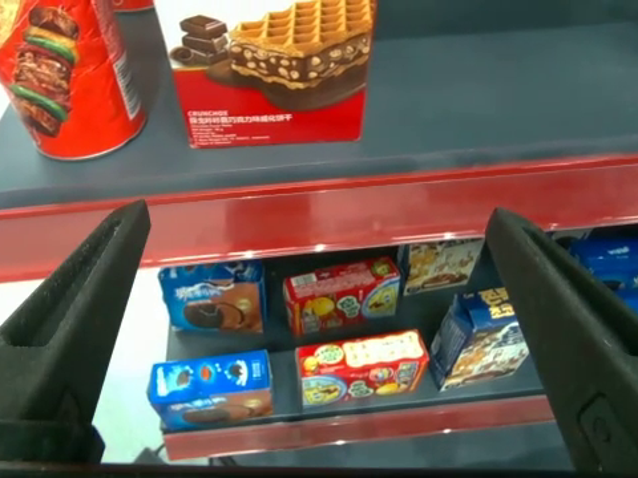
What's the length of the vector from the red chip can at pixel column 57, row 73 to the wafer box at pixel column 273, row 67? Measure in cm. approx 10.4 cm
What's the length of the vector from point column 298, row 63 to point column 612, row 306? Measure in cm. approx 16.4 cm
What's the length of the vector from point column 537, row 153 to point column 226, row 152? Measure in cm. approx 16.6 cm
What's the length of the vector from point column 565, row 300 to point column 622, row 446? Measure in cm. approx 2.8 cm
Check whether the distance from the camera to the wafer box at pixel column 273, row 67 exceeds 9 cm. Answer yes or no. yes
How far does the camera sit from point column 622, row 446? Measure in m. It's roughly 0.079 m from the lens.
